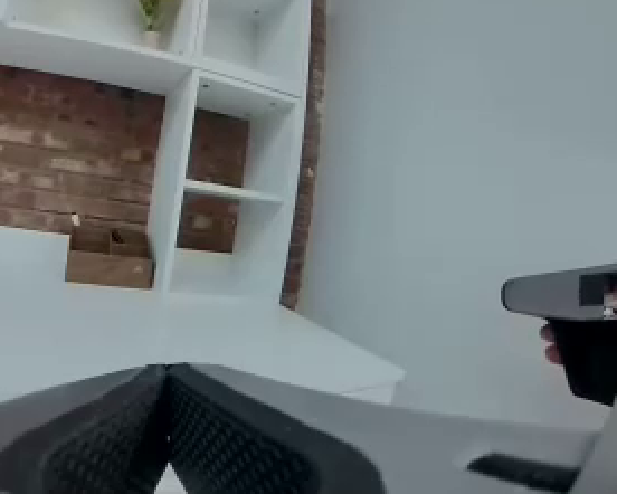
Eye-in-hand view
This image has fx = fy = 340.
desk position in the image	(x=1, y=316)
